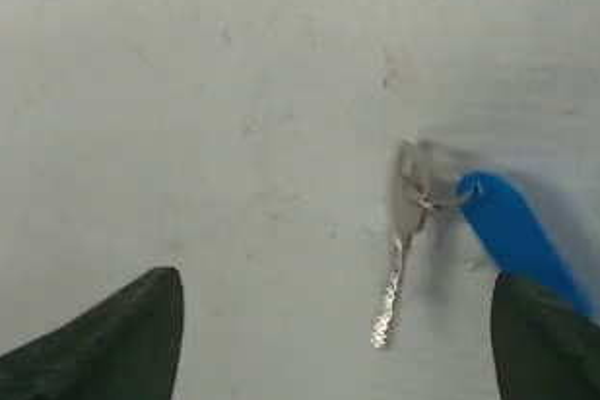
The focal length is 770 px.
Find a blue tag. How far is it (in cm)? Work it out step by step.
Position in the image: (500, 216)
Opposite edges: (498, 265), (547, 233)
Size in the image = √((547 - 498)² + (265 - 233)²) = 59 px
Real size ≈ 1.5 cm
Distance = focal length · real size / size in the image = 770 · 1.5 / 59 = 19.6 cm
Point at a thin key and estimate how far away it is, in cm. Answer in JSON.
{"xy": [408, 171], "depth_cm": 20.4}
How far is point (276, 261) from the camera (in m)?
0.234
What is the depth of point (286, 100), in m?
0.219
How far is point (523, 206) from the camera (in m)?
0.188
